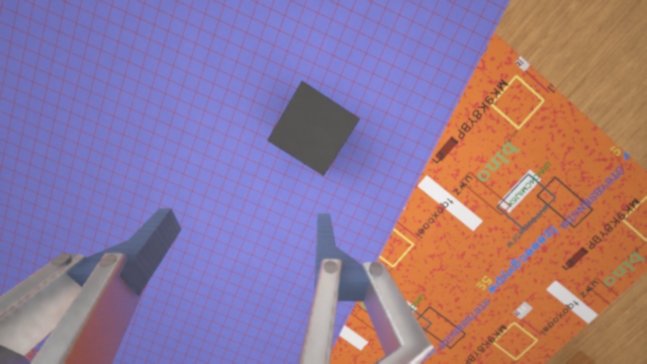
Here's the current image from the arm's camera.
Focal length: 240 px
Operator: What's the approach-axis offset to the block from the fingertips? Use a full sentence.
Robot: Ignoring sideways offset, the block is ahead of the fingertips along the gripper's pointing direction by 3.6 inches.
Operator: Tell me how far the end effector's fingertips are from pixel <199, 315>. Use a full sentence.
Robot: Pixel <199, 315> lies roughly 8.9 inches from the fingertips.
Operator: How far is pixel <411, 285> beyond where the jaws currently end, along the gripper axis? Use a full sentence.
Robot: The remaining forward travel before the fingers are even with pixel <411, 285> is 2.4 inches.
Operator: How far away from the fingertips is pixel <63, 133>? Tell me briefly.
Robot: Straight-line range from the fingertips to pixel <63, 133>: 10.2 inches.
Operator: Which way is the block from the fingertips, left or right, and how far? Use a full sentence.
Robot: The left-right offset of the block with respect to the end effector is 1.0 inches right.
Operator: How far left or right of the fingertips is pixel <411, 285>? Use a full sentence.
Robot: Taken left-right from the claw, pixel <411, 285> is located 5.0 inches right.
